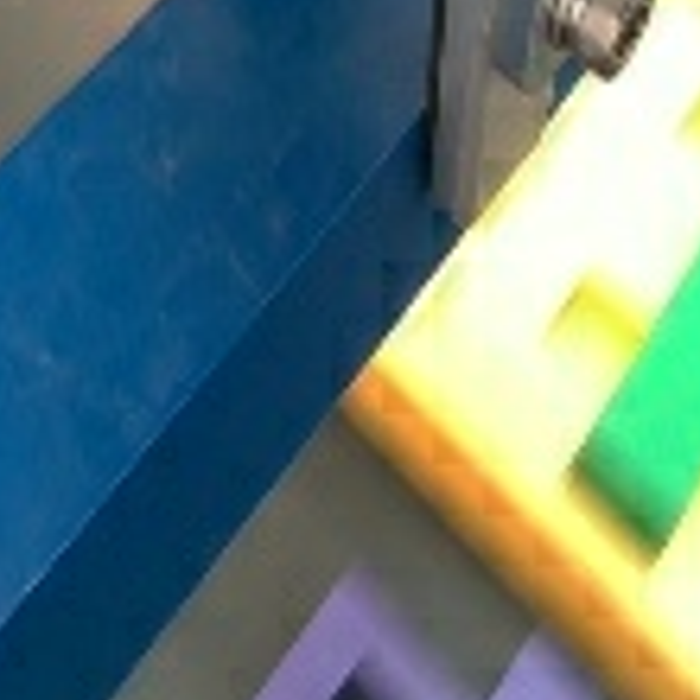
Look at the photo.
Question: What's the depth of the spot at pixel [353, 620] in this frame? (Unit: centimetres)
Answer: roughly 37.6 centimeters

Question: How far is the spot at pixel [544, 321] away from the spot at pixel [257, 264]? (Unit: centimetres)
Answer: roughly 29.3 centimeters

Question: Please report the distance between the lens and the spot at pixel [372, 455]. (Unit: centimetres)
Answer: roughly 43.3 centimeters

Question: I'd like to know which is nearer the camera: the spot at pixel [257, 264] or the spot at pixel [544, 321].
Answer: the spot at pixel [257, 264]

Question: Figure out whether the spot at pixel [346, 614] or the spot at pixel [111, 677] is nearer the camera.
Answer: the spot at pixel [111, 677]

